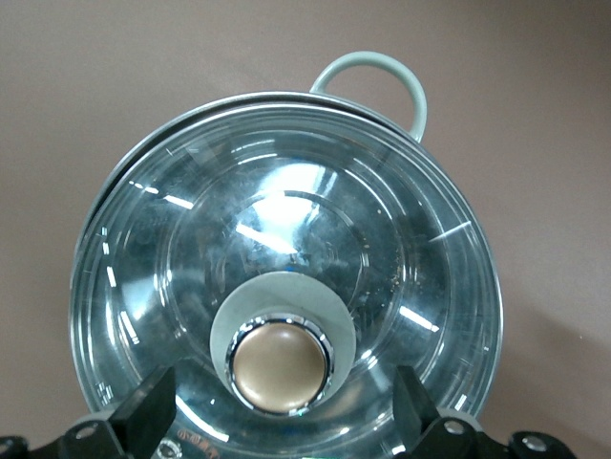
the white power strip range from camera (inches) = No white power strip visible
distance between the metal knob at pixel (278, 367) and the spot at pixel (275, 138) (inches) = 4.5
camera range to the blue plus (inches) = No blue plus in this image
